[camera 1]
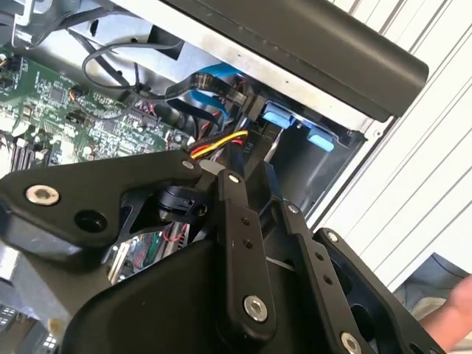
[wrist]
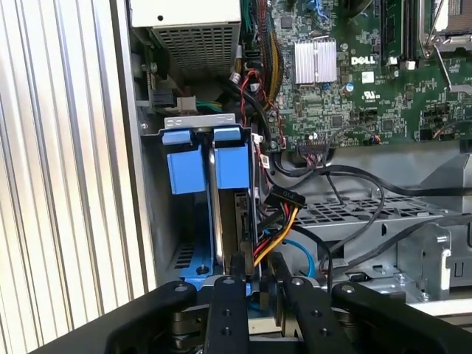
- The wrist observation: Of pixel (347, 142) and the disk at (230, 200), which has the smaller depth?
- The disk at (230, 200).
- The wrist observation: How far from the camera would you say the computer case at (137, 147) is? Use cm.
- Roughly 17.0 centimetres.
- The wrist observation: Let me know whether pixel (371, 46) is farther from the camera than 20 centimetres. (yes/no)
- Yes.
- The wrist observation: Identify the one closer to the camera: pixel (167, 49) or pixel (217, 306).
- Pixel (217, 306).
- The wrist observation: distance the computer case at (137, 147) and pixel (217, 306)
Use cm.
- Roughly 11.0 centimetres.
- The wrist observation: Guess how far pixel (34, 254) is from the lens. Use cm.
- Roughly 35.3 centimetres.
